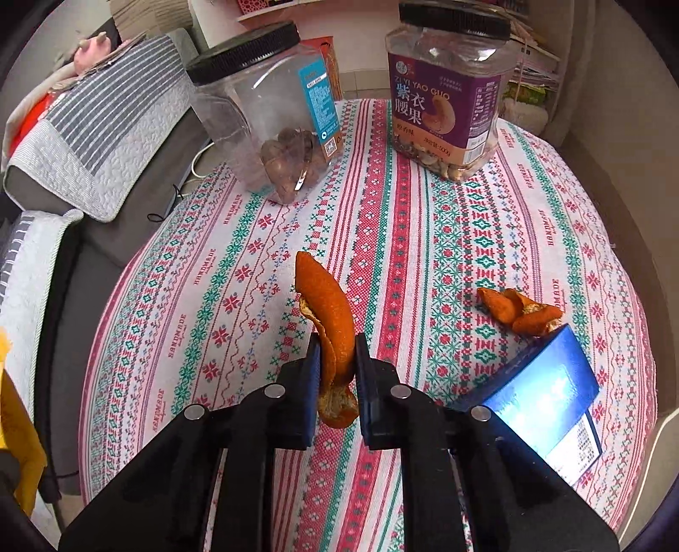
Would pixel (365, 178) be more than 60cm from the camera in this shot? no
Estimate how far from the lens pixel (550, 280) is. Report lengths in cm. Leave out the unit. 16.0
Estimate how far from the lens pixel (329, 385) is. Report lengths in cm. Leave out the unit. 10.4
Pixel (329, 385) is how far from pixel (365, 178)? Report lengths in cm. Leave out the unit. 19.4
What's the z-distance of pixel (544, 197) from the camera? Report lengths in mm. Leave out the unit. 193
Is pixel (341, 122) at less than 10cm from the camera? no
